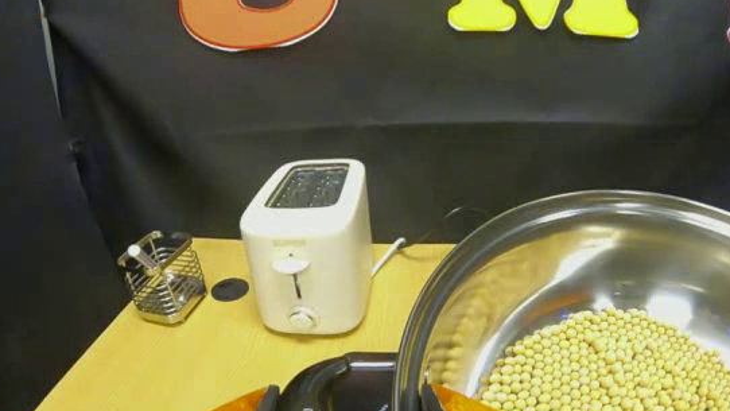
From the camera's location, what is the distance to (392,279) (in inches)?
22.34

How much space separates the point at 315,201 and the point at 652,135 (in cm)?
61.8

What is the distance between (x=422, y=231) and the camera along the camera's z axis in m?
0.729

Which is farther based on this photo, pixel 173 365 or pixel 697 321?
pixel 173 365

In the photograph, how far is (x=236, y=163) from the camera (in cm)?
68.4

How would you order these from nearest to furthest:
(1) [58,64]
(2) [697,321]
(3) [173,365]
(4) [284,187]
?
(2) [697,321], (3) [173,365], (4) [284,187], (1) [58,64]

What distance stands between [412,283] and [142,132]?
52.5 cm

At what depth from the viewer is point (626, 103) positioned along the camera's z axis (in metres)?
0.627

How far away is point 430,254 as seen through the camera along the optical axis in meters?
0.628

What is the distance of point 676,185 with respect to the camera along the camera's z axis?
2.180 feet

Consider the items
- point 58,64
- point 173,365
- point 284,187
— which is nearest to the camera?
point 173,365

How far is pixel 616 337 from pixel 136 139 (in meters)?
0.741

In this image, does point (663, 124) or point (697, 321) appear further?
point (663, 124)

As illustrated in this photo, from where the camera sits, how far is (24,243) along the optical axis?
55.3cm

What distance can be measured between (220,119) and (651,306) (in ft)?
2.106

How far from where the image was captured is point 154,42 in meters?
0.597

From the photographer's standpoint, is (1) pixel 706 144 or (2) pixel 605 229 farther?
(1) pixel 706 144

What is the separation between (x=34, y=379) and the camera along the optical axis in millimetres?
527

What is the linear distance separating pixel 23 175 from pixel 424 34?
71.0 centimetres

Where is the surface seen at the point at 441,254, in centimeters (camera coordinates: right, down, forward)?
(11.3, 8.2, 62.7)

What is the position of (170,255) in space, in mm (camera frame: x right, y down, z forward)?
(-229, 67, 468)

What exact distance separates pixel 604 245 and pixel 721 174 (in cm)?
70.4

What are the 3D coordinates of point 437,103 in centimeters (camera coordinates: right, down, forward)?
(11.4, -18.3, 65.2)
